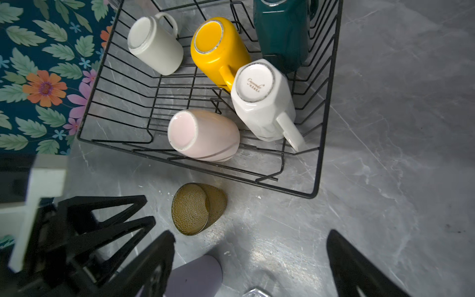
> Reply with right or left: which side of the dark green mug at [281, 16] is the white mug at [157, 47] on in the image?
left
> which one's closer to the fingertips, the cream mug at [203, 134] or the yellow mug at [220, 55]?
cream mug
> To get to the white mug at [157, 47], what vertical direction in the photo does the cream mug at [203, 134] need to move in?
up
